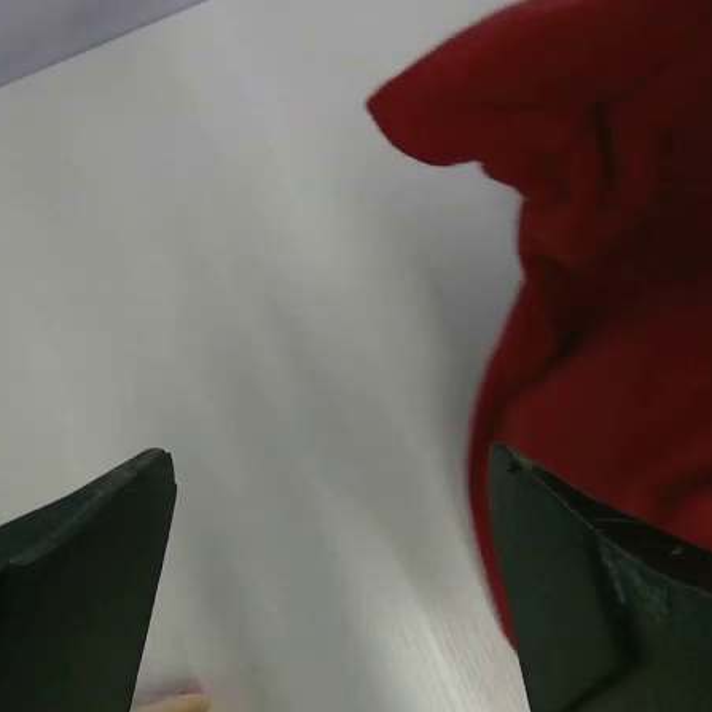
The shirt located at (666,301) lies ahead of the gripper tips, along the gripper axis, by 14.5 cm.
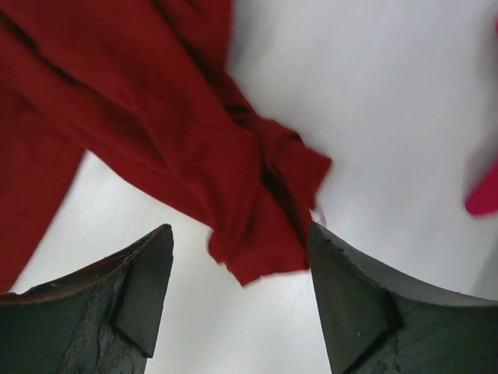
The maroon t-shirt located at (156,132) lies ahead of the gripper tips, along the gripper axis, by 9.0 cm.
